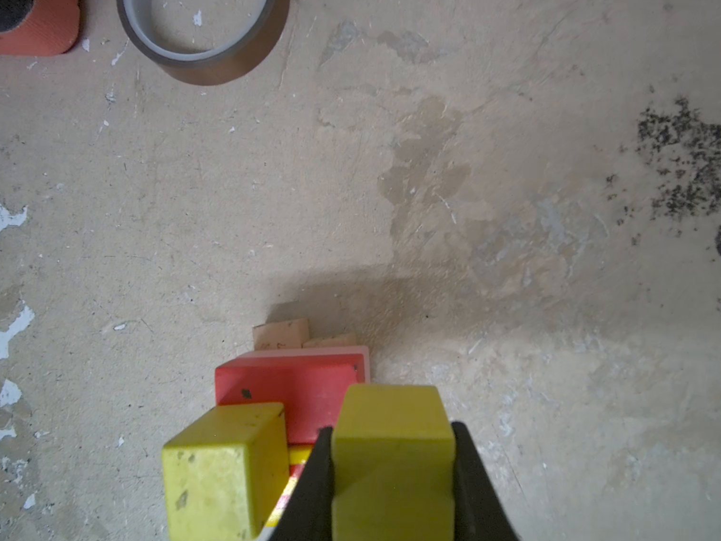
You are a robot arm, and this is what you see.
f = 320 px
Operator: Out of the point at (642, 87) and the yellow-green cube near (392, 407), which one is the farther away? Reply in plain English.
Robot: That would be the point at (642, 87).
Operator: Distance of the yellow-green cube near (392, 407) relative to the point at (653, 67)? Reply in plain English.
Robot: About 0.203 meters apart.
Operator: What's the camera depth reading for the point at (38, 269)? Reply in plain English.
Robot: 0.204 meters, roughly.
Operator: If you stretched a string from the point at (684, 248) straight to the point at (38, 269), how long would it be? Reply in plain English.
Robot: They're about 0.354 meters apart.
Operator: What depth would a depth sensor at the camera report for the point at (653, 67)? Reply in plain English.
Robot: Somewhere near 0.151 meters.
